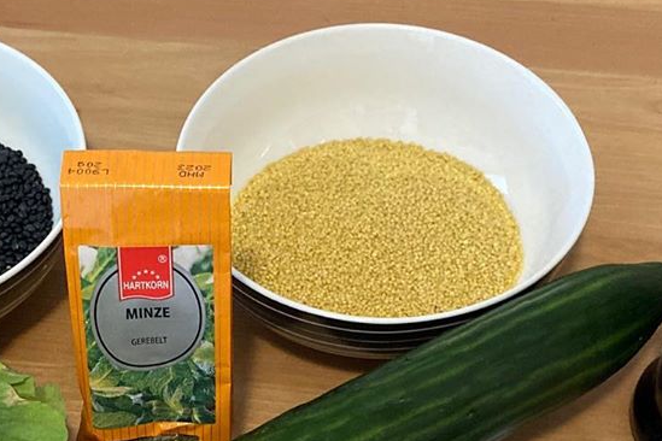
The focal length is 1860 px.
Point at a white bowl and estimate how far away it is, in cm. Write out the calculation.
Location: (408, 110)
Opposite edges: (192, 110), (591, 181)
Size in pixels = sqrt((591 - 192)^2 + (181 - 110)^2) = 405 px
Real size: about 16.1 cm
Depth = focal length * real size / size in pixels = 1860 * 16.1 / 405 = 73.9 cm
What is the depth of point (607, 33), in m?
0.788
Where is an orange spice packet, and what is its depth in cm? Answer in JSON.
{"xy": [148, 306], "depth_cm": 61.4}
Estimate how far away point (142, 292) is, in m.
0.611
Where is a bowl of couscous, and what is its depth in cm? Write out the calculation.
Location: (392, 181)
Opposite edges: (181, 150), (591, 188)
Size in pixels = sqrt((591 - 181)^2 + (188 - 150)^2) = 412 px
Real size: about 16.1 cm
Depth = focal length * real size / size in pixels = 1860 * 16.1 / 412 = 72.7 cm
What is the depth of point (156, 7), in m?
0.814
